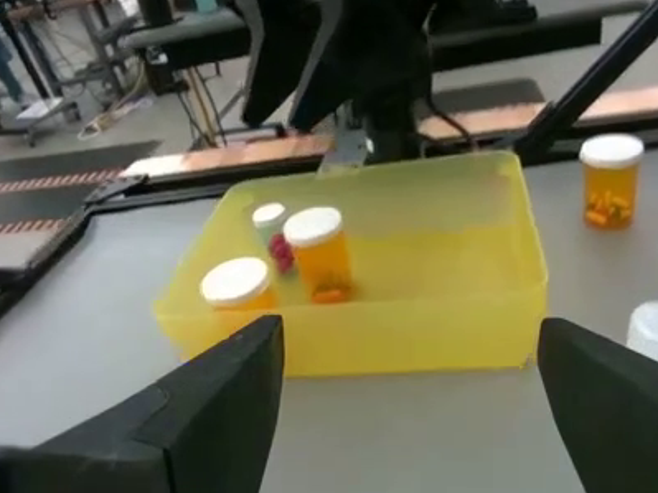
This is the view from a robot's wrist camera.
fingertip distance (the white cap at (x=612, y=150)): 37 cm.
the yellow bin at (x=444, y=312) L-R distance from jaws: Right by 3 cm.
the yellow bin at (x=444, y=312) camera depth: 31 cm.
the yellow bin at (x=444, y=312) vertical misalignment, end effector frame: Down by 9 cm.
